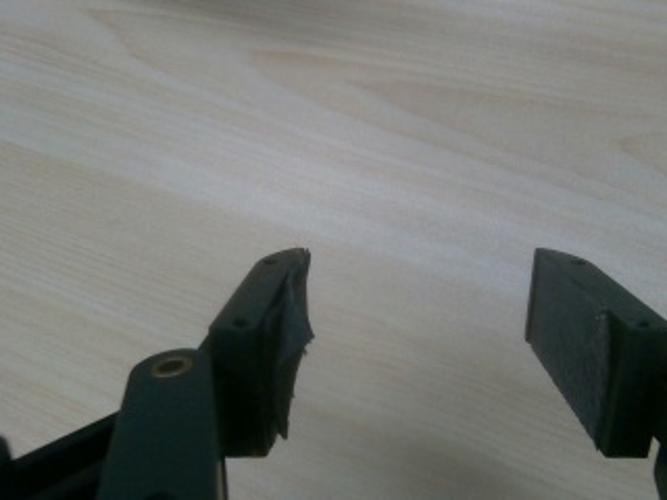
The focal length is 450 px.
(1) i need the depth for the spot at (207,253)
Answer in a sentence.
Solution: The distance from the camera to the spot at (207,253) comes out to 17.2 cm.
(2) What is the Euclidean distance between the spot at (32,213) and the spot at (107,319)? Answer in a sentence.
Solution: The spot at (32,213) and the spot at (107,319) sit about 5.9 cm from each other.
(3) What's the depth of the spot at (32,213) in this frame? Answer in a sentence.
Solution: The spot at (32,213) has a depth from the camera of 19.5 cm.
